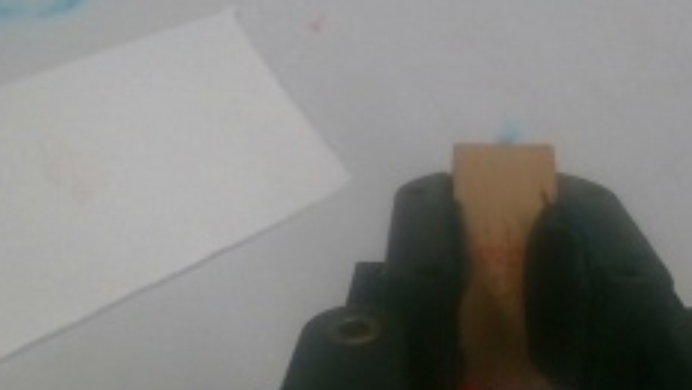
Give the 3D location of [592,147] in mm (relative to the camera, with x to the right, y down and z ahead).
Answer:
(99, -19, 249)

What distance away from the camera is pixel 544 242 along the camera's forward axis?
3.52 inches

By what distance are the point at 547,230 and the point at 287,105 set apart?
0.18m

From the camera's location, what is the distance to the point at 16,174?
24.2cm

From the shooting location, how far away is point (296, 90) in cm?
26.3

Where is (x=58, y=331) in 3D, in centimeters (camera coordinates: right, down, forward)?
(-8.6, 4.2, 21.1)

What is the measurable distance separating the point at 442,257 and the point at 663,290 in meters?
0.03

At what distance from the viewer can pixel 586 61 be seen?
27.5 centimetres

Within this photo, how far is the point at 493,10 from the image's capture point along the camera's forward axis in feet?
0.95

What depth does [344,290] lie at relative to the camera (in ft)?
0.71

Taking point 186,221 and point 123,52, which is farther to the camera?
point 123,52

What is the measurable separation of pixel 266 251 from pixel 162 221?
37 mm

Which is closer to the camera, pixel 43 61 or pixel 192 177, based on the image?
pixel 192 177

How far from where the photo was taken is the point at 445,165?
0.24 m

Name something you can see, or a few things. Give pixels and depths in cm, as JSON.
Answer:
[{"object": "small wooden block", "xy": [502, 245], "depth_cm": 9.5}]

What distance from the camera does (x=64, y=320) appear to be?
8.38 inches

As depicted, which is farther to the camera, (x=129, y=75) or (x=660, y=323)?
(x=129, y=75)

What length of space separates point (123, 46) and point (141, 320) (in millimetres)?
119
